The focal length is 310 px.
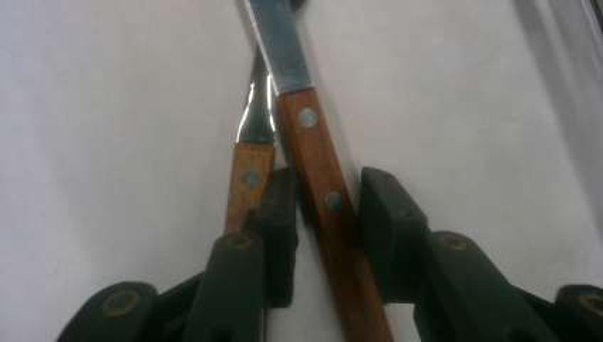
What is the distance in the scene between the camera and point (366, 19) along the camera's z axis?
4.34 inches

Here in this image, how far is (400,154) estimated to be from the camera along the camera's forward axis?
0.363ft

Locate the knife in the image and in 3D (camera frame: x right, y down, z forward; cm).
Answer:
(323, 214), at (0.6, 1.2, 8.6)

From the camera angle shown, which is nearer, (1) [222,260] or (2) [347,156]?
(1) [222,260]

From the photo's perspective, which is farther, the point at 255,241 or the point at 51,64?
the point at 51,64

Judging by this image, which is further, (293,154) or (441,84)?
(441,84)

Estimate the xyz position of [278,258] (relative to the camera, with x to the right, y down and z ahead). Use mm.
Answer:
(-5, 20, 69)

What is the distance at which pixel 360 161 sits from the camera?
0.363ft

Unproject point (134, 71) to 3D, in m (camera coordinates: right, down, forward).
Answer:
(-0.059, -0.035, 0.109)

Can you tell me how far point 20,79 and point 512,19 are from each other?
177mm

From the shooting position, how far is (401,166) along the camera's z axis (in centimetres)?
11.1

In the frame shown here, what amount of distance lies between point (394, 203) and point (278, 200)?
1.12 inches

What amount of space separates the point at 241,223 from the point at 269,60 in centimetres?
5.4

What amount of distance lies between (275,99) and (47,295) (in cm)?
10.8

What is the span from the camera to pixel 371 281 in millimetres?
87

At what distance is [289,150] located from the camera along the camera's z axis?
93 mm

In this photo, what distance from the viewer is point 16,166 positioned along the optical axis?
4.30 inches

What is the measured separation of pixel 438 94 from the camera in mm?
111
